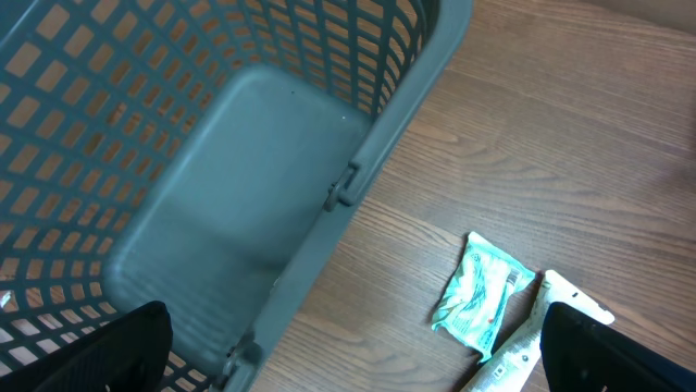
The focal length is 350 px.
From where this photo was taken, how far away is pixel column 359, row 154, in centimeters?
Estimated at 18.0 centimeters.
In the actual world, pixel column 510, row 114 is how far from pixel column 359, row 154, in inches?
Approximately 14.4 inches.
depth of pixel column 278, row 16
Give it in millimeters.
364 millimeters from the camera.
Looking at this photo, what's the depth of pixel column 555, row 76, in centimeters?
Maybe 47.3 centimeters.
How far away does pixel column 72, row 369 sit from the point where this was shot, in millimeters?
I'd say 63 millimeters.
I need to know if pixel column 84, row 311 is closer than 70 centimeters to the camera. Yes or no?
yes
